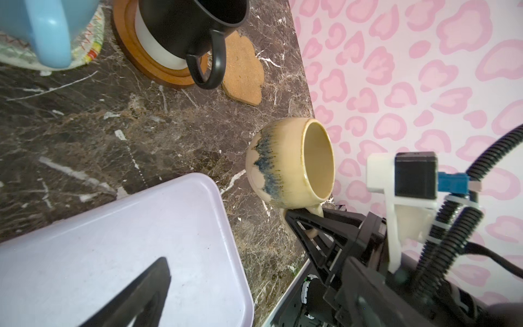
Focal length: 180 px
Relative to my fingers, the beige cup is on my right.
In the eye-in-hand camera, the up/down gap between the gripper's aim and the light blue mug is 105 mm up.
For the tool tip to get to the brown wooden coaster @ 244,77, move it 14 mm to the left, 69 mm up and 289 mm forward.
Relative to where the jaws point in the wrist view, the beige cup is 9 mm up.
